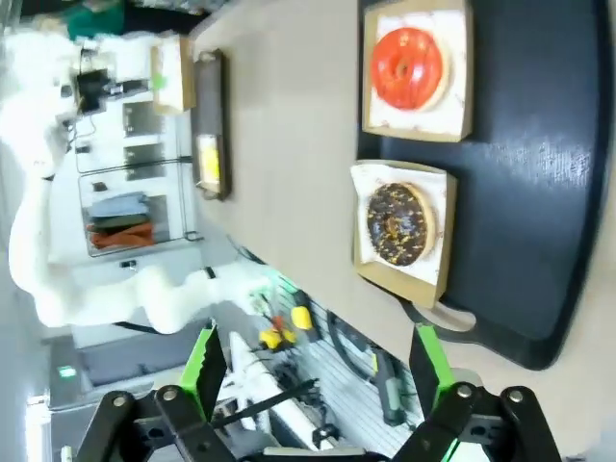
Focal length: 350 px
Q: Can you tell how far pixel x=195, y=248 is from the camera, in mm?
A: ~4223 millimeters
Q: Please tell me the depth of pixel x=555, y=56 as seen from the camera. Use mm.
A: ~210 millimeters
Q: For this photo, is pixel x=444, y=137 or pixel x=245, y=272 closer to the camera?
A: pixel x=444, y=137
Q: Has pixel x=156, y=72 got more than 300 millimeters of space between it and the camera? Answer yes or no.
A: yes
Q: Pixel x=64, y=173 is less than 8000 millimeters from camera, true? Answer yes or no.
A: yes
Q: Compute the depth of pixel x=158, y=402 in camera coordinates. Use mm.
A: ~93 millimeters
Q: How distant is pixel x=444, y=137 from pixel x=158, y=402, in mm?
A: ~300 millimeters
